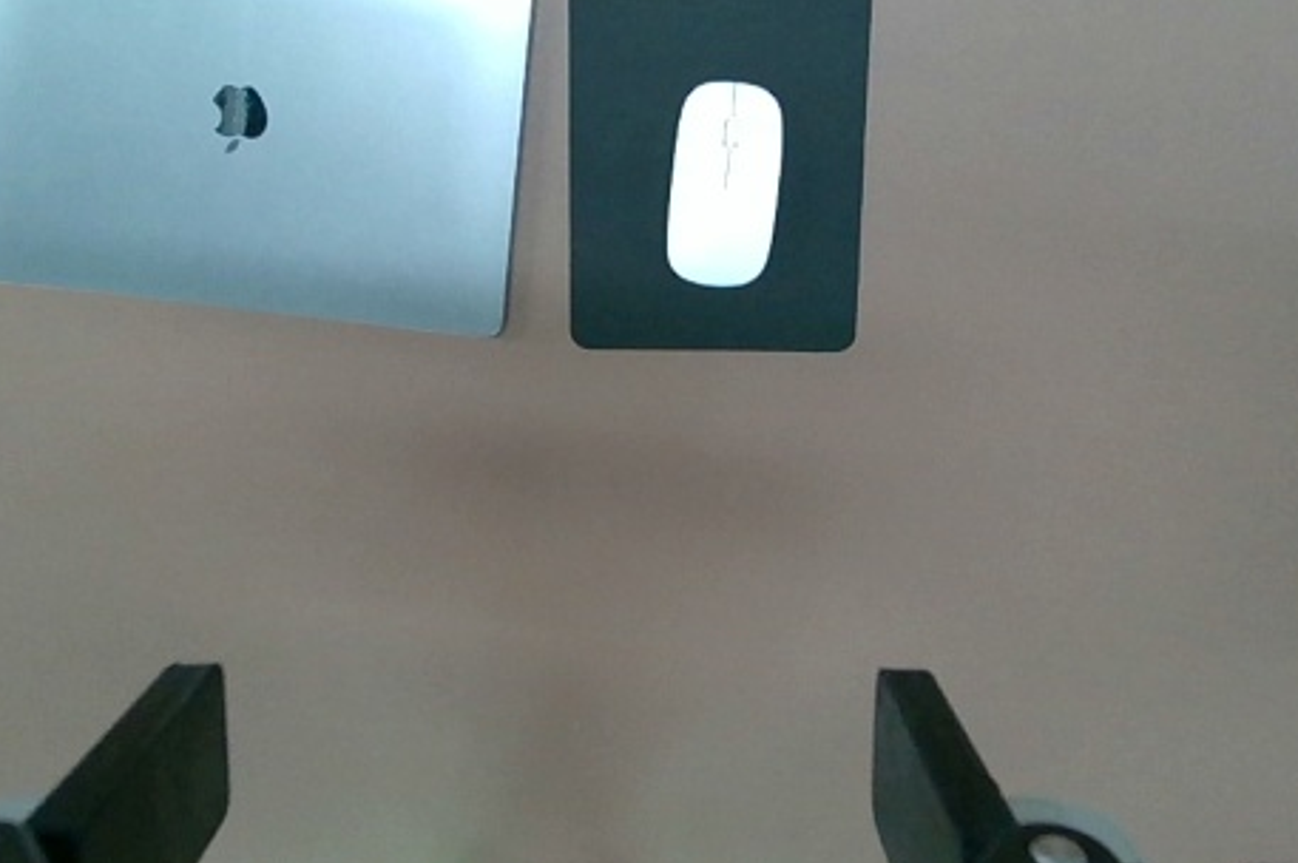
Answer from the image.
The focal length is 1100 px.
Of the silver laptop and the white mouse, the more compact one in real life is the white mouse.
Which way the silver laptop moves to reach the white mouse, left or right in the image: right.
